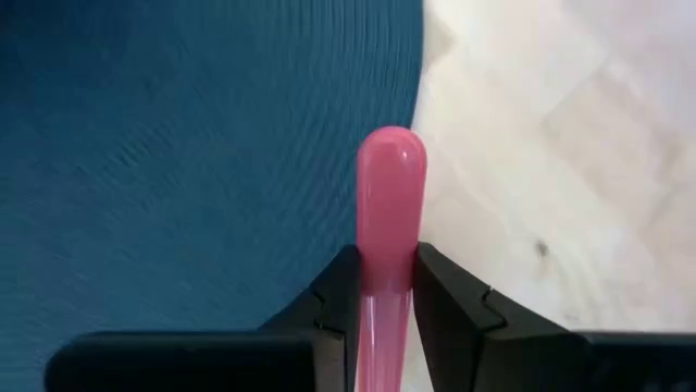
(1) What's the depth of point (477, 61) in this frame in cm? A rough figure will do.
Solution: 16 cm
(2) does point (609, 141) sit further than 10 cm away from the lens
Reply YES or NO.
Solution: YES
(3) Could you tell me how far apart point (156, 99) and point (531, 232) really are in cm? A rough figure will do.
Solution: 18 cm
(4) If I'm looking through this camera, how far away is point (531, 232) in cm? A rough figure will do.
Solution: 15 cm
